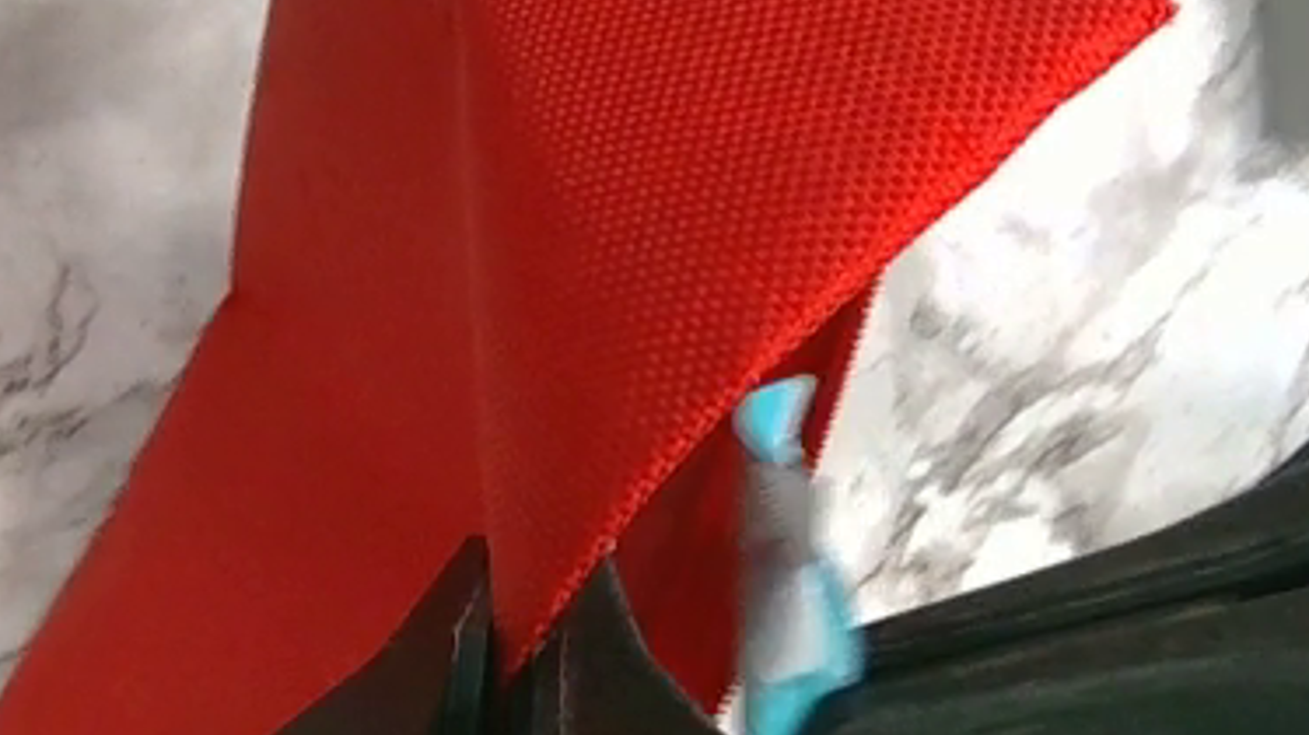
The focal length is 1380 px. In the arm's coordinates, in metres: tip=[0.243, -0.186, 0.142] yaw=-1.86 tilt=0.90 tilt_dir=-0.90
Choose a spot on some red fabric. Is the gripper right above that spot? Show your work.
Red fabric: at (621, 82)
Where the gripper would land: (339, 488)
Offset right in the picture: about -0.003 m
Offset up in the picture: about 0.050 m
Picture right, in the arm's axes = (cos(yaw), sin(yaw)) = (cos(-1.86), sin(-1.86)) = (-0.285, -0.958)
Picture up, in the arm's axes = (-sin(yaw), cos(yaw)) = (0.958, -0.285)
Move = offset right * picture right + offset up * picture up = -0.003 * (-0.285, -0.958) + 0.050 * (0.958, -0.285) = (0.049, -0.011) m
New position = tip + move = (0.243, -0.186) + (0.049, -0.011) = (0.292, -0.197) m
Distance to move = sqrt(0.049^2 + (-0.011)^2) = 0.050 m
Lined up (within 0.02 m)? 0.050 >= 0.02, so no
